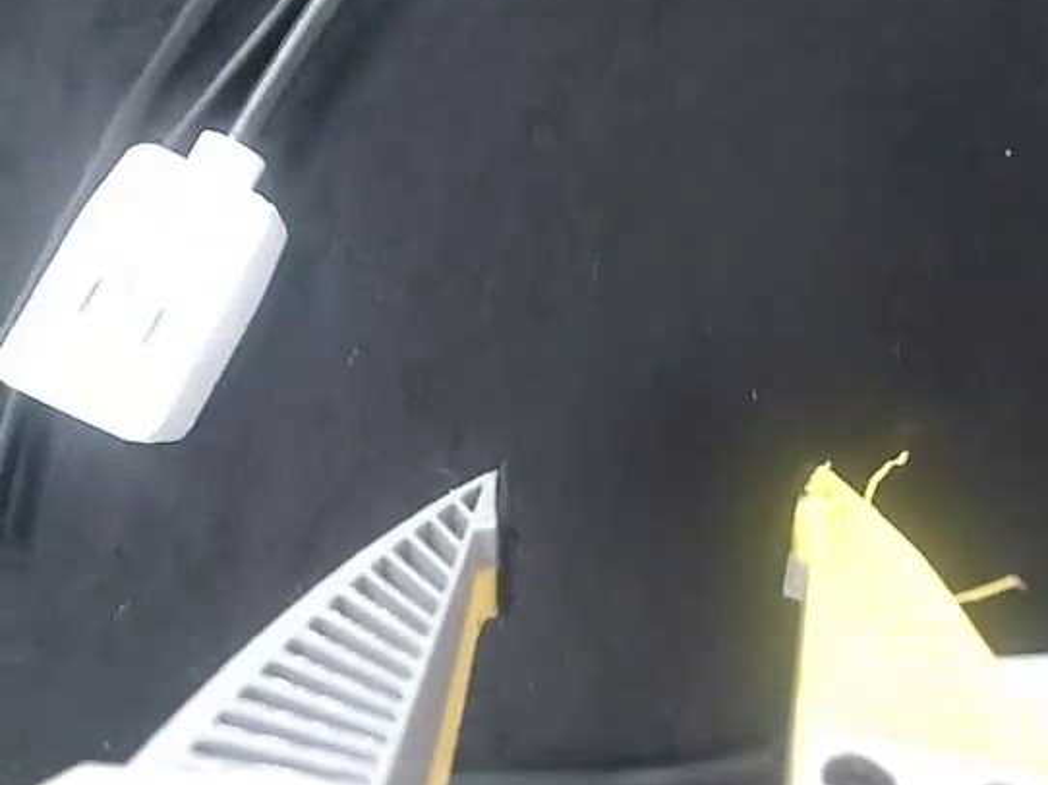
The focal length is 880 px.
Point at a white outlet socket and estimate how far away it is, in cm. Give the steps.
Position in the image: (142, 298)
Edge pixels: (78, 418), (232, 141)
Size in the image = √((232 − 78)² + (418 − 141)²) = 317 px
Actual size ≈ 6.0 cm
Distance = focal length × actual size ÷ size in the image = 880 × 6.0 ÷ 317 = 16.7 cm
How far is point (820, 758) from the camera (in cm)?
7.6
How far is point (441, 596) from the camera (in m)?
0.099
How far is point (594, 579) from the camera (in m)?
0.180
